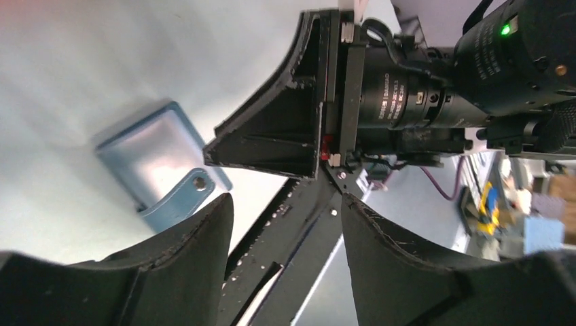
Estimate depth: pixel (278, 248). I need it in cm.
Roughly 35.5 cm from the viewpoint.
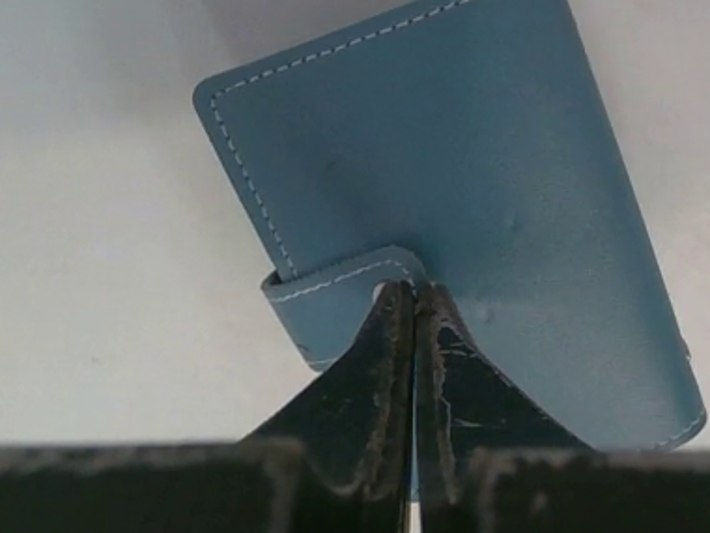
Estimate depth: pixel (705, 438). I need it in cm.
Roughly 23.3 cm from the viewpoint.
